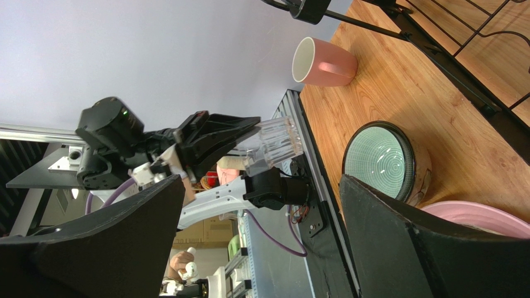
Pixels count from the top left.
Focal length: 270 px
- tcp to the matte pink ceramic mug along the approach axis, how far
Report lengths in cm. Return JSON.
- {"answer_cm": 32.6}
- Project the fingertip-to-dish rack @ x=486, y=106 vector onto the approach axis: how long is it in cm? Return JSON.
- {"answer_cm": 9.7}
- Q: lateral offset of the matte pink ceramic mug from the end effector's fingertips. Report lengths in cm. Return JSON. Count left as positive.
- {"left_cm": -10.9}
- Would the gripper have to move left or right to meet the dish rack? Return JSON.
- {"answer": "right"}
